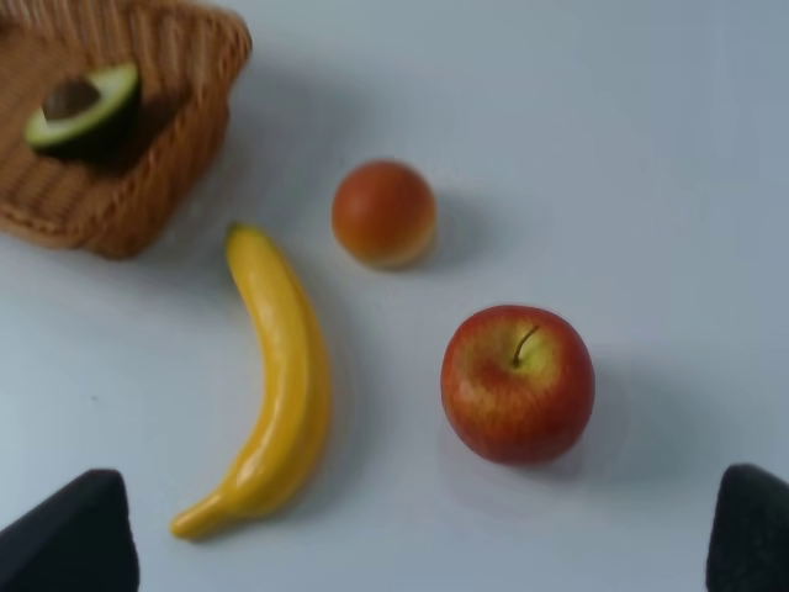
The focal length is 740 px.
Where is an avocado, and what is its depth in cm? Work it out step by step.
Position in the image: (83, 107)
Opposite edges: (25, 134), (140, 102)
Span in pixels = √((140 − 25)² + (134 − 102)²) = 119 px
Actual span ≈ 7.4 cm
Distance = focal length × actual span ÷ span in pixels = 740 × 7.4 ÷ 119 = 46.0 cm
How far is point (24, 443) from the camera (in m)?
0.43
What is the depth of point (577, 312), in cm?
44.4
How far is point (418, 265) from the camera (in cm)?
47.0
